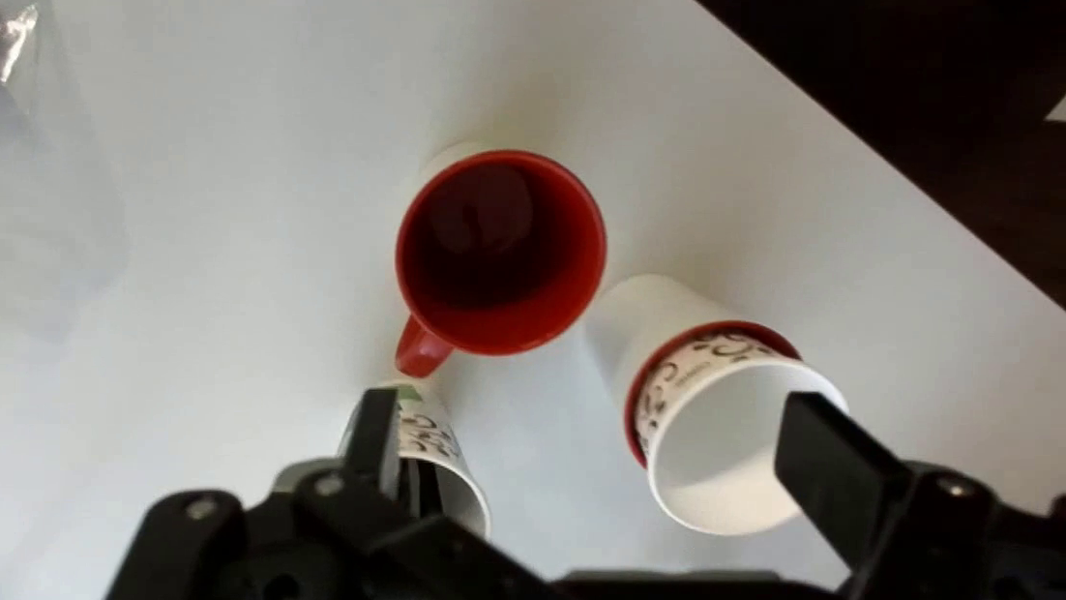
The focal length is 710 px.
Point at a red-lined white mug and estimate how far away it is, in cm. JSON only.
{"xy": [702, 371], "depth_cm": 29.3}
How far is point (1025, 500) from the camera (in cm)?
49.3
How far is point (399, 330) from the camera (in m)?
0.421
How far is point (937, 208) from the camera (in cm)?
41.3
